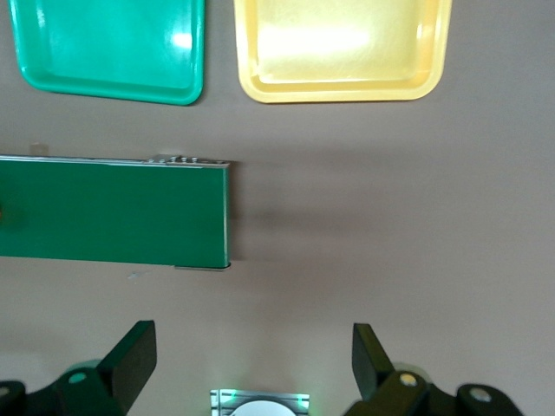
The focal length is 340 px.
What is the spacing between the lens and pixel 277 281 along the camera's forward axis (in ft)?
1.90

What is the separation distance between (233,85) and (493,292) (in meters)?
0.54

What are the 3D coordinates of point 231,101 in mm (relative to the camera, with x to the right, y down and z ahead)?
(-69, -155, 482)

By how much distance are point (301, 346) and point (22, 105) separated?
1.979 feet

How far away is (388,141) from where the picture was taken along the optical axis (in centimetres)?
49.0

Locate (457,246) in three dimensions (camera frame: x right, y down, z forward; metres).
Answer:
(0.288, 0.060, 0.541)

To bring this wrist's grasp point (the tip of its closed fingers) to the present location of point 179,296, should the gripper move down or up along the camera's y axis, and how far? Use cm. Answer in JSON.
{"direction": "down", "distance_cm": 9.6}

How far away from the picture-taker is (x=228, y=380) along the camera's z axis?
0.66 m

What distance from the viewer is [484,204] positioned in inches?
20.27

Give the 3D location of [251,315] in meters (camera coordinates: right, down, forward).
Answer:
(-0.050, 0.190, 0.603)

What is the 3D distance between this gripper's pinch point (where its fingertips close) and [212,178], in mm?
316

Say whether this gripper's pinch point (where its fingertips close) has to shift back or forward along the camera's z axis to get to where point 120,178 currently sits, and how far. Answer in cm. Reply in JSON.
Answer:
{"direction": "forward", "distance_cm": 28.9}

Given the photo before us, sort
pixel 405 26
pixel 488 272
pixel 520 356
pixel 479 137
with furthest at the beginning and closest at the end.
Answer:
1. pixel 520 356
2. pixel 488 272
3. pixel 479 137
4. pixel 405 26

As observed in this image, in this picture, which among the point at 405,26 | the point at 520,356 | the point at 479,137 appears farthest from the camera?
the point at 520,356

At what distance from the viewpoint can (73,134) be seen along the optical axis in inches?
20.02

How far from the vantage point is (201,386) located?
2.189 ft

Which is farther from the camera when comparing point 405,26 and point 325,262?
point 325,262

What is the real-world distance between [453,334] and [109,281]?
2.045 feet

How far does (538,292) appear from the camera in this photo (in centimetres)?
56.1

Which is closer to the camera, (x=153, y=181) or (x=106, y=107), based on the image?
(x=153, y=181)

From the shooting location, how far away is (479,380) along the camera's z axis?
62.9 cm

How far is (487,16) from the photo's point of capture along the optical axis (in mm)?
431

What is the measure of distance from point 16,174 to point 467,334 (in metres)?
0.76

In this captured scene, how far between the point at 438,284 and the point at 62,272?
65.6cm

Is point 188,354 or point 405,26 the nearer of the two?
point 405,26

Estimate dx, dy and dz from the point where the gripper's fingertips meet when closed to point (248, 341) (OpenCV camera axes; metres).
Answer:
(-0.048, 0.187, 0.460)

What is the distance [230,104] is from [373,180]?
241 mm
